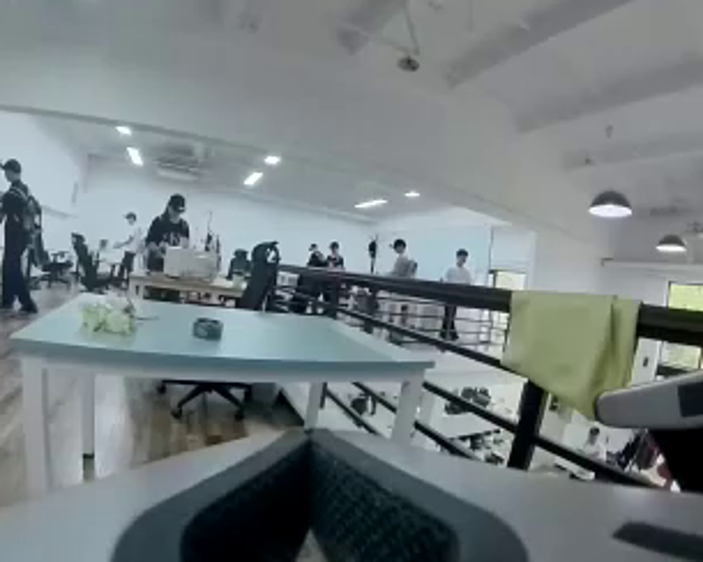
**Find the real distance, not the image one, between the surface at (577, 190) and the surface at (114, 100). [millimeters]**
7153

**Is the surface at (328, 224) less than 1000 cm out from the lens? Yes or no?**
yes

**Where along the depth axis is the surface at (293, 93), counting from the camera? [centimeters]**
333.3

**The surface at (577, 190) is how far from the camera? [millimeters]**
5834

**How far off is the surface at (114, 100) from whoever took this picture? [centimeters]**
252.5

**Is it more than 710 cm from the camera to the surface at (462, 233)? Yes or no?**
no

